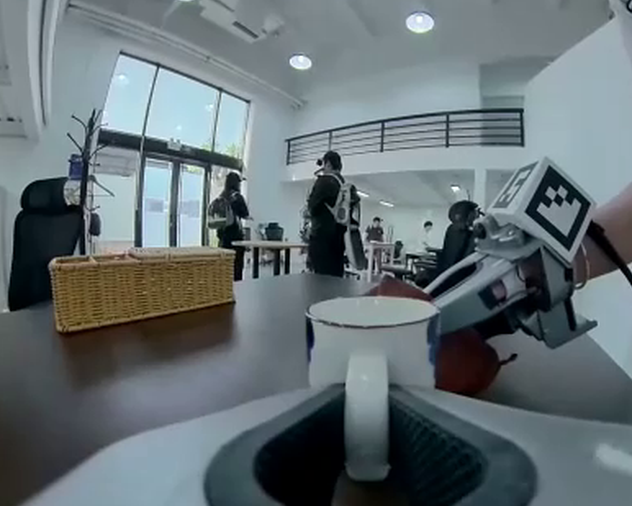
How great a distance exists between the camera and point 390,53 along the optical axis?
4499 millimetres

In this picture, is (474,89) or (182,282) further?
(474,89)

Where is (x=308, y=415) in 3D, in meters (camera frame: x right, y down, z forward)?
(-0.004, 0.057, 0.077)

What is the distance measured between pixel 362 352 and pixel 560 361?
32.1 centimetres

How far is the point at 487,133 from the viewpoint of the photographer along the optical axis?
12.046ft

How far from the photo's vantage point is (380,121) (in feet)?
16.339

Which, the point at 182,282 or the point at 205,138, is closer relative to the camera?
the point at 182,282

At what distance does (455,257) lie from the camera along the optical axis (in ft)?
4.834

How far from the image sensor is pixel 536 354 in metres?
0.233

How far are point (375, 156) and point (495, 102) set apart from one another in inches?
107.85

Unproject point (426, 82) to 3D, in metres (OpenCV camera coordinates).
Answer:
(2.247, -3.741, 4.365)

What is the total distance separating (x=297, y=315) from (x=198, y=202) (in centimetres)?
593.7

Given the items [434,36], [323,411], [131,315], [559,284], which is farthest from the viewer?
[434,36]

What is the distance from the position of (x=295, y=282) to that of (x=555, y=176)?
651 millimetres

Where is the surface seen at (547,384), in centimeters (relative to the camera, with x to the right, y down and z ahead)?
(23.7, 13.9, 16.8)

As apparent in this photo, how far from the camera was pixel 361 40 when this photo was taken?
14.458 ft

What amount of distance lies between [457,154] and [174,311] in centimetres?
510.1

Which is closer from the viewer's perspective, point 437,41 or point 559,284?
point 559,284

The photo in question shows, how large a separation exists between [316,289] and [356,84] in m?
6.517

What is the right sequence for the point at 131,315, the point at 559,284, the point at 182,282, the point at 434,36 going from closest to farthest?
the point at 559,284, the point at 131,315, the point at 182,282, the point at 434,36

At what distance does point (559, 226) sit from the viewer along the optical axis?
0.427 feet

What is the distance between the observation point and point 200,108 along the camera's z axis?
5132mm

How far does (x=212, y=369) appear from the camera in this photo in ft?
0.761
